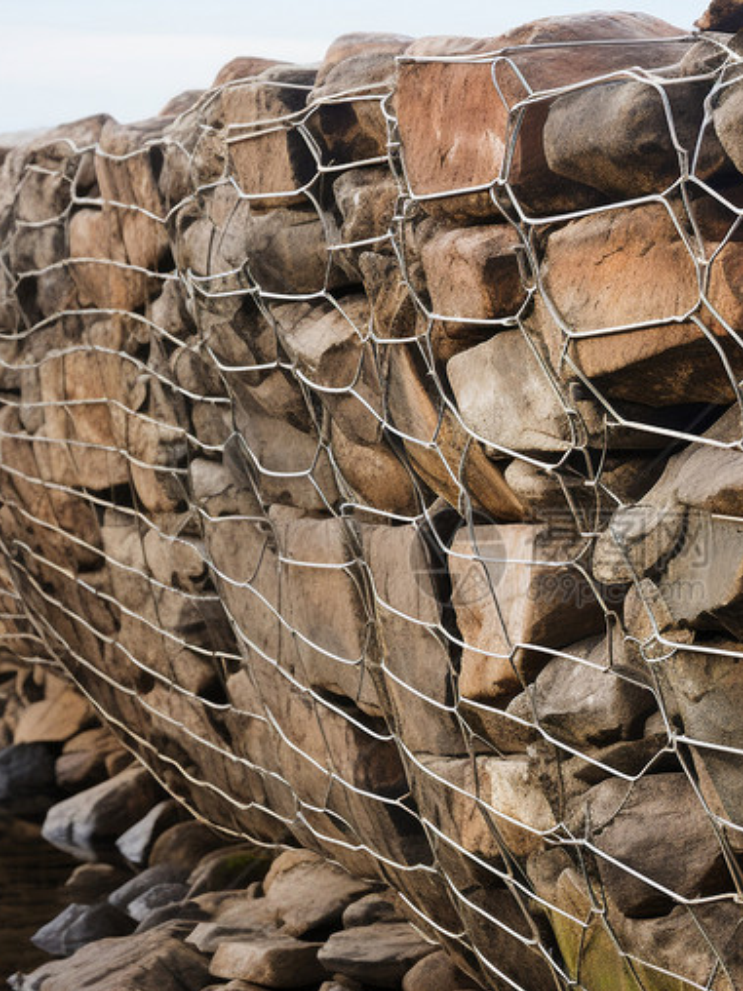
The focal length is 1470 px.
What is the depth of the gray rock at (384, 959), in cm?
321.1
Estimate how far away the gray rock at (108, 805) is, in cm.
473.4
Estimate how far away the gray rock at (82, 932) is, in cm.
391.6
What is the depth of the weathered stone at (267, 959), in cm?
328.3
